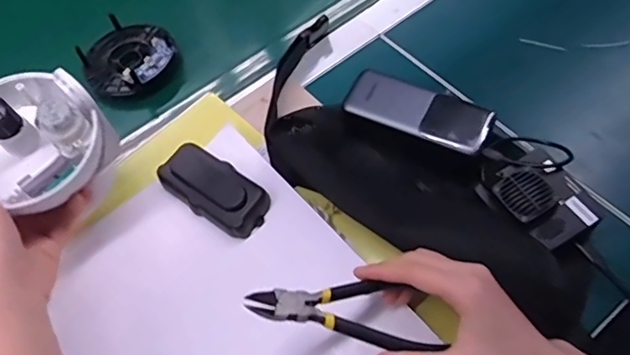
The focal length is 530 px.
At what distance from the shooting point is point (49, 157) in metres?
0.42

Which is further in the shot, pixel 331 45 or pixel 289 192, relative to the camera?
pixel 331 45

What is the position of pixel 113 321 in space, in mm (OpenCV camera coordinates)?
(-171, 122, 448)

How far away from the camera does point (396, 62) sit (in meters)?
0.56

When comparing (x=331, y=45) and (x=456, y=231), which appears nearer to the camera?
(x=456, y=231)

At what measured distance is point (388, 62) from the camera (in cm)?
56.7

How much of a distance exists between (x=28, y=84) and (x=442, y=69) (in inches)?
21.36

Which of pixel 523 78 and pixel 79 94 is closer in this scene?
pixel 79 94

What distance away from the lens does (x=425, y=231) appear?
1.400 ft

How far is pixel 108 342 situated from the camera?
1.432ft

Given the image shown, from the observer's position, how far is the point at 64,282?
1.520 ft

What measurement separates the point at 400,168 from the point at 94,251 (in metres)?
0.29

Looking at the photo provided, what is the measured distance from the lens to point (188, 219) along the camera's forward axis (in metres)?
0.49

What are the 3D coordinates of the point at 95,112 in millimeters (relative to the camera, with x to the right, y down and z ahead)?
(-174, -52, 420)

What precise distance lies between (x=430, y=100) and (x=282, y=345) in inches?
9.77

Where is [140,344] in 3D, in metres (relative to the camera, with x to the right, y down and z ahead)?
(-0.145, 0.139, 0.438)

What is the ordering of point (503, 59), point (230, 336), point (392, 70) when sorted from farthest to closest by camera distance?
point (503, 59) > point (392, 70) > point (230, 336)

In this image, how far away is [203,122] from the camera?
1.693ft

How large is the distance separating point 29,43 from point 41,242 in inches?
22.80

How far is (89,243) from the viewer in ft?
1.58

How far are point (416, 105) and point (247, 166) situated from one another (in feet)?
0.54

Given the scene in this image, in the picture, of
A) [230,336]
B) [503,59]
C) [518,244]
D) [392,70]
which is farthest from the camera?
[503,59]

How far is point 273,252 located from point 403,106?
17.2 cm
